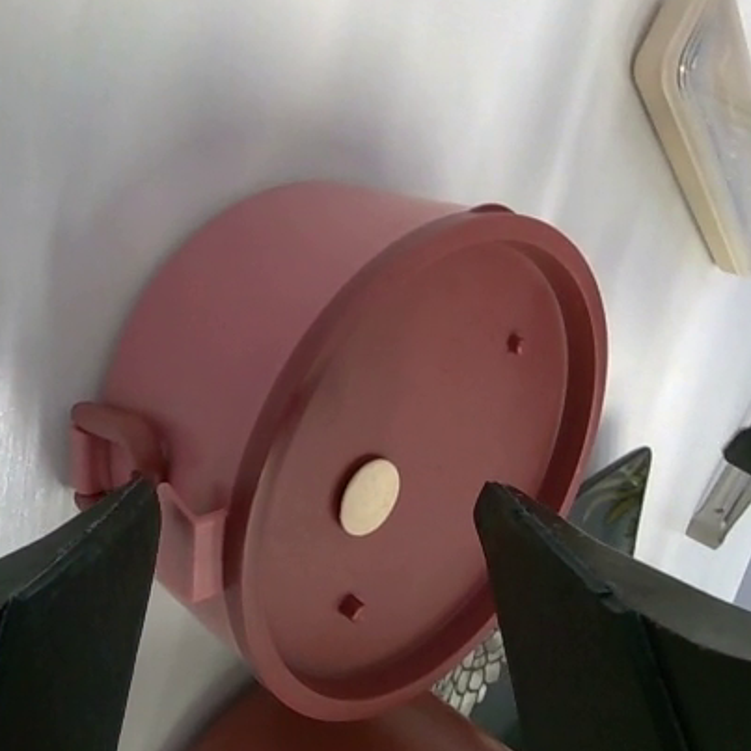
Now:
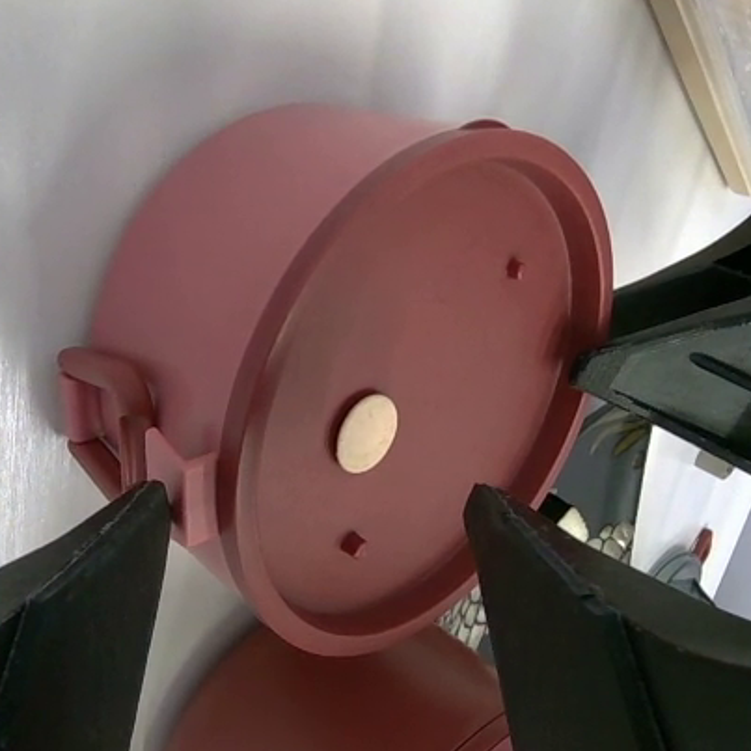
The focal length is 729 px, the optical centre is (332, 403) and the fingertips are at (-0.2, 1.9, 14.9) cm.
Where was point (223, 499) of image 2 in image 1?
[230, 555]
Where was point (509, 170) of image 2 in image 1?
[515, 252]
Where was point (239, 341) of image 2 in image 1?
[255, 400]
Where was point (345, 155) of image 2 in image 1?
[362, 230]
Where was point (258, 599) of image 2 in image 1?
[257, 656]
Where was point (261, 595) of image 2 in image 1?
[261, 653]
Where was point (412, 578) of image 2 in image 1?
[409, 644]
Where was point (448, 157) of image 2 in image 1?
[460, 237]
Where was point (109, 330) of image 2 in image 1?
[122, 388]
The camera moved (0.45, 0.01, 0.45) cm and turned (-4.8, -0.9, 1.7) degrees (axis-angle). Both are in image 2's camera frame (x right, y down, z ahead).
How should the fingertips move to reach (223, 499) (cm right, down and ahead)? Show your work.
Same point in image 1: (230, 555)
Lens distortion: small
With the camera's turn undone = (230, 555) rotated by (4.8, 0.9, -1.7) degrees = (247, 495)
Shift in x = 247 - 223 = 24 px
Pixels from centre = 247 - 332 = -85 px
Depth = (focal length × move right - pixels from centre × move ahead) / shift = (729 × 0.45 - (-85) × 0.45) / 24 = (328.05 - (-38.25)) / 24 = 366.3 / 24 = 15.3 cm
Right of the camera = (x - centre x) × depth / focal length = (223 - 332) × 15.3 / 729 = -2.3 cm
Down from the camera = (y - centre y) × depth / focal length = (499 - 403) × 15.3 / 729 = 2.0 cm
Offset = (right, down, depth) - fingertips = (-2.3, 2.0, 15.3) - (-0.2, 1.9, 14.9) = (-2.1, 0.1, 0.4) cm
Between the fingers? maybe
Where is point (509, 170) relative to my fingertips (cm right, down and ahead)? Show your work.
Same point in image 1: (515, 252)
Lens distortion: small, but the shift is too small to rely on once the turn is undone
Estimated depth ≈ 17.7 cm
Right of the camera = (x - centre x) × depth / focal length = (509 - 332) × 17.7 / 729 = 4.3 cm
Down from the camera = (y - centre y) × depth / focal length = (170 - 403) × 17.7 / 729 = -5.7 cm
Offset = (right, down, depth) - fingertips = (4.3, -5.7, 17.7) - (-0.2, 1.9, 14.9) = (4.5, -7.6, 2.8) cm
Between the fingers? no
